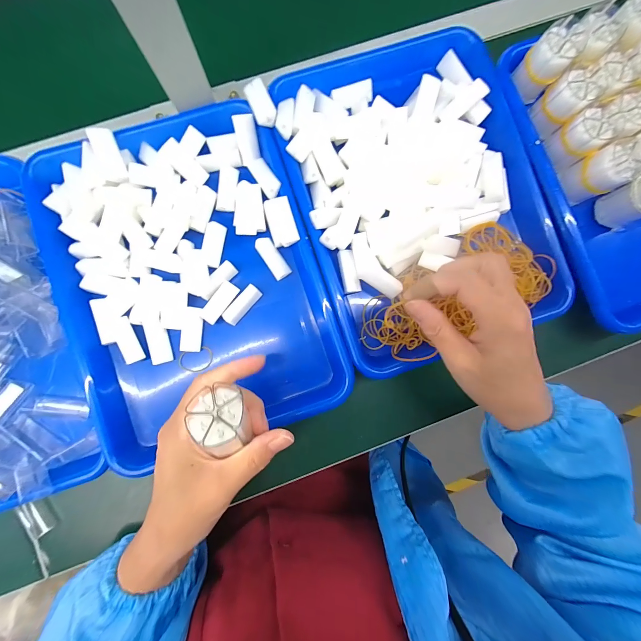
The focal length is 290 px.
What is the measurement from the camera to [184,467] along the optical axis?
0.198 meters

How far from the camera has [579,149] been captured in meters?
0.283

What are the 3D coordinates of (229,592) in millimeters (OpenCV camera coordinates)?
(-66, 199, 209)

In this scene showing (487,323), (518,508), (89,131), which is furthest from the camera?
(89,131)

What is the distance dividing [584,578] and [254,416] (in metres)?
0.283

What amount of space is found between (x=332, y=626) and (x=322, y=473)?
0.170 meters

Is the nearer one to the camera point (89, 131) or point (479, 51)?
point (89, 131)

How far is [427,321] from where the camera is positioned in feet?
0.732

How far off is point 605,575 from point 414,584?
0.530 ft

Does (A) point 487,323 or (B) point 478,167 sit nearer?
(A) point 487,323

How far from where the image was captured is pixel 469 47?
12.08 inches

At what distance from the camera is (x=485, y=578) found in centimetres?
20.9

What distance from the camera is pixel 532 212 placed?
12.51 inches

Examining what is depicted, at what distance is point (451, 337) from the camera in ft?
0.710

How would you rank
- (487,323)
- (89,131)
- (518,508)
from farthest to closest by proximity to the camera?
(89,131), (518,508), (487,323)

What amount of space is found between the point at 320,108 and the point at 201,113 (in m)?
0.121

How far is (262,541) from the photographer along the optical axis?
0.249 metres

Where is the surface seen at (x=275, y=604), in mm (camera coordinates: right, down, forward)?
(-31, 193, 195)

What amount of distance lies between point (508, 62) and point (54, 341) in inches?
21.81

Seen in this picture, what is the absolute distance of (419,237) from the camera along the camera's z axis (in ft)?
0.936

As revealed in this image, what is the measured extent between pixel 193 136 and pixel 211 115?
2.8 centimetres

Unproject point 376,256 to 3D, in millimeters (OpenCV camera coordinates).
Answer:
(59, -68, 302)

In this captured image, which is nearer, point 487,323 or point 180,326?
point 487,323
